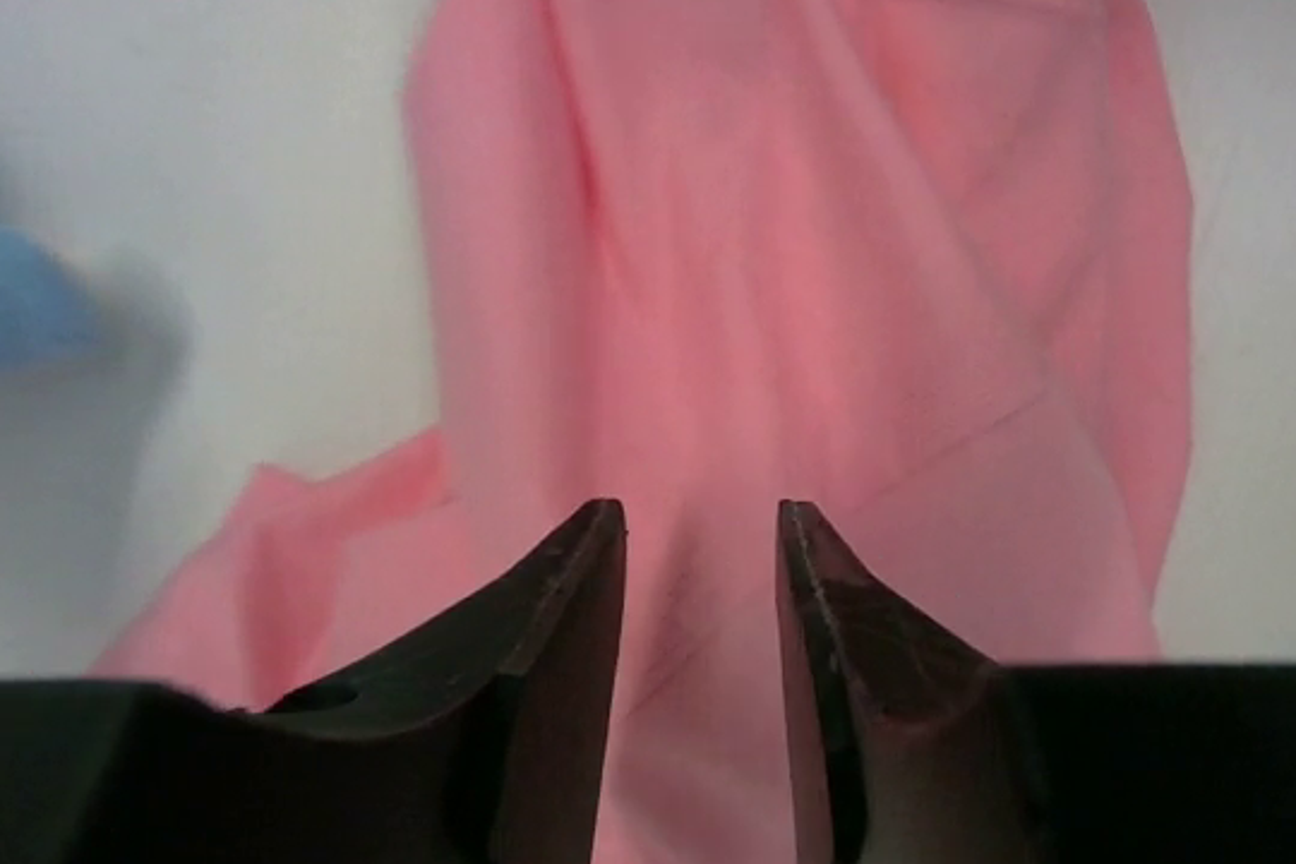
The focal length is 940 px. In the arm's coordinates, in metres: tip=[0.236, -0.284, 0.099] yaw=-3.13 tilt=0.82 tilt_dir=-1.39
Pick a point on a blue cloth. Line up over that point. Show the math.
Blue cloth: at (22, 315)
Spot straight below the gripper: (759, 468)
Offset right in the picture ≈ -0.166 m
Offset up in the picture ≈ 0.037 m
Picture right, in the arm's axes = (cos(yaw), sin(yaw)) = (cos(-3.13), sin(-3.13)) = (-1.000, -0.012)
Picture up, in the arm's axes = (-sin(yaw), cos(yaw)) = (0.012, -1.000)
Move = offset right × picture right + offset up × picture up = -0.166 × (-1.000, -0.012) + 0.037 × (0.012, -1.000) = (0.166, -0.035) m
New position = tip + move = (0.236, -0.284) + (0.166, -0.035) = (0.402, -0.319) m
Distance to move = √(0.166² + (-0.035)²) = 0.170 m
Already lined up (within 0.02 m)? 0.170 ≥ 0.02, so no
